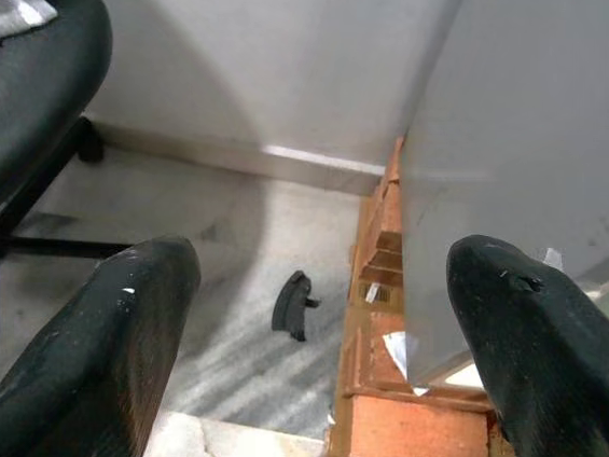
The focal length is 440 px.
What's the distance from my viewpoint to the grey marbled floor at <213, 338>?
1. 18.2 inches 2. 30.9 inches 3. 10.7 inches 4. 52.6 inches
2.
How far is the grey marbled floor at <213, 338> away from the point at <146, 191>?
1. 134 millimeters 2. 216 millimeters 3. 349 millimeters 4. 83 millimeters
3.
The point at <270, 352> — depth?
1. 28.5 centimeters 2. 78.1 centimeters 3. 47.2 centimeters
2.
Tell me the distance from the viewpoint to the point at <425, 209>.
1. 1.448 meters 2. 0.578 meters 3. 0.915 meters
2.
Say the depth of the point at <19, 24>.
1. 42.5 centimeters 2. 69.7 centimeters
1.
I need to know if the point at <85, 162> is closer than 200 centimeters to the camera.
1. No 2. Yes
2.
